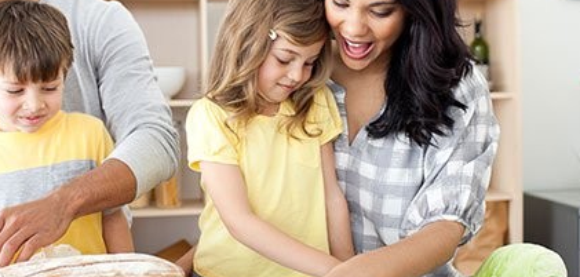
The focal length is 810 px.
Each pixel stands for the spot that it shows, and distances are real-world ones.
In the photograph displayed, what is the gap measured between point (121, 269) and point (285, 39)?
22.5 inches

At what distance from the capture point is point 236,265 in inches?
64.2

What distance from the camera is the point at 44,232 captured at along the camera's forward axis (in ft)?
4.26

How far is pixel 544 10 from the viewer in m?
4.09

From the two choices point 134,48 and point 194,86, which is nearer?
point 134,48

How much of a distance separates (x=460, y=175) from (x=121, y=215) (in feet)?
2.24

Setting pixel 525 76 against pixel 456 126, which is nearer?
pixel 456 126

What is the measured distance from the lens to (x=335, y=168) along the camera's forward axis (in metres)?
1.67

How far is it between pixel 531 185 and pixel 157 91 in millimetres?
2924

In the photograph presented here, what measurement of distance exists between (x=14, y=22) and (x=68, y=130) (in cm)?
23

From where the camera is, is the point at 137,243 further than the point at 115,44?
Yes

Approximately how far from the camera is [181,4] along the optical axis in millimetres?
3766

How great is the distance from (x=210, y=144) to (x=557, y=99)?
9.89ft

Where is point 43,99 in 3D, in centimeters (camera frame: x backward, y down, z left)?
(-150, -7, 46)

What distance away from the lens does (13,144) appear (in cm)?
154

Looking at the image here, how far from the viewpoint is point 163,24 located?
3.77m

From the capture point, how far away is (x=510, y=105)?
3715 mm

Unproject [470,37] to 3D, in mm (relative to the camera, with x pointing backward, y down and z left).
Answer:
(-3873, -482, -865)

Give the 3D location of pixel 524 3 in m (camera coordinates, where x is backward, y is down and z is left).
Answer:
(-4.06, -0.68, -1.18)

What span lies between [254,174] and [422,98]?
0.36 metres

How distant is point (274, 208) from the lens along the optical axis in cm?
161
